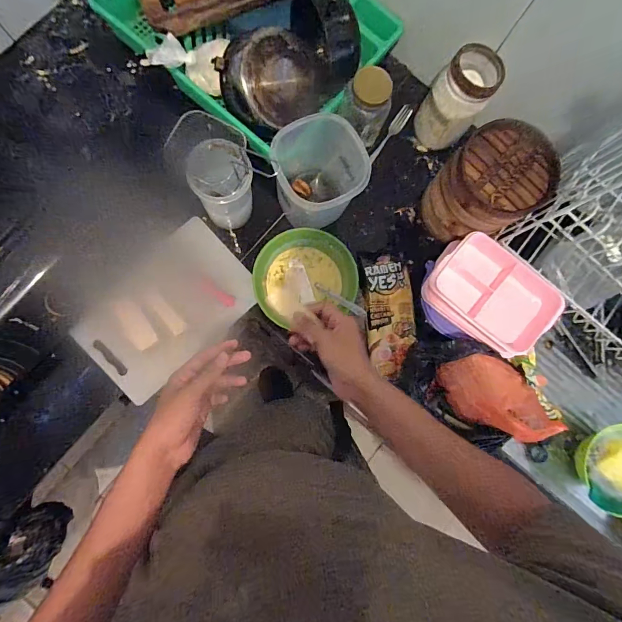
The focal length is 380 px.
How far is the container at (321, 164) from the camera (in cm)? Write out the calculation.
Opposite edges: (320, 111), (320, 228)
Physical span ≈ 20.0 cm
Span in pixels = 228 - 111 = 117 px
Depth = focal length * physical span / span in pixels = 380 * 20.0 / 117 = 65.0 cm
